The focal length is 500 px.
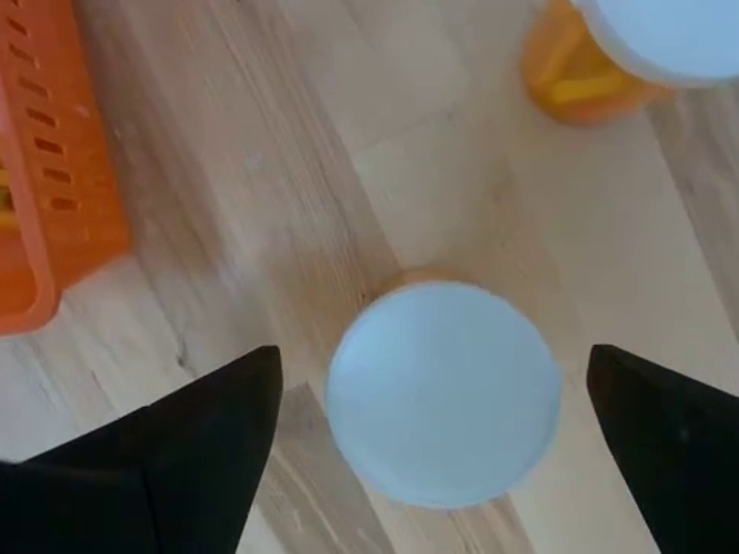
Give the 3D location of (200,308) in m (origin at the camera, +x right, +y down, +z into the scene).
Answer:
(-0.055, 0.010, 0.165)

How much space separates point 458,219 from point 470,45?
5.2cm

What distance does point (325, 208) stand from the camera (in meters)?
0.158

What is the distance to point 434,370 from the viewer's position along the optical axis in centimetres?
9.3

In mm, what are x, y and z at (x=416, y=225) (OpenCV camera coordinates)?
(15, -16, 156)

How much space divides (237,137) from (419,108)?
5.7cm

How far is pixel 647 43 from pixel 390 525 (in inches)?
6.16

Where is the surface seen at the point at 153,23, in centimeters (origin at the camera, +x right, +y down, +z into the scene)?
(-6.6, -7.8, 15.6)

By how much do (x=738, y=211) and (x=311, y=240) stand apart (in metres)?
0.133

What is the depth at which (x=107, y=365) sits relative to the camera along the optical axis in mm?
170

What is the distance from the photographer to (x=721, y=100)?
0.144m

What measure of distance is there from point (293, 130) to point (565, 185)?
0.281ft

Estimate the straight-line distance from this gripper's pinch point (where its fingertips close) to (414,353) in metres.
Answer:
0.018

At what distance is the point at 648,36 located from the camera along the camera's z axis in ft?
0.275

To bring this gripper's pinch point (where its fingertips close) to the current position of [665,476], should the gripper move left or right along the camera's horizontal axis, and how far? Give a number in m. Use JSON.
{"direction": "right", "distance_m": 0.032}

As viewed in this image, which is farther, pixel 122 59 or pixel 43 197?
pixel 122 59

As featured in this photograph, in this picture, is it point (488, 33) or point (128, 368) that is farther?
point (128, 368)

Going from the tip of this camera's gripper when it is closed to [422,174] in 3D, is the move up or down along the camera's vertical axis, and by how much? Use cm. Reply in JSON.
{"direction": "up", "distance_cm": 5.2}

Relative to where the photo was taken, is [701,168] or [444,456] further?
[701,168]

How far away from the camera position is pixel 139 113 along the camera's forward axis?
0.159m

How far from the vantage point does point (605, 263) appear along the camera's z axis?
0.152 meters

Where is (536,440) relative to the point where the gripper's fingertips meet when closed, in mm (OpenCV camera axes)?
(16, 11, -16)

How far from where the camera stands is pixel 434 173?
15.4 centimetres

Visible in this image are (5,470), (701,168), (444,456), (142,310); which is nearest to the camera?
(5,470)

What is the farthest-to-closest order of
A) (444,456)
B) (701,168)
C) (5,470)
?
(701,168) → (444,456) → (5,470)

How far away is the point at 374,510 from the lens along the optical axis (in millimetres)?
168

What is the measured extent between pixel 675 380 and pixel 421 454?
4.7cm
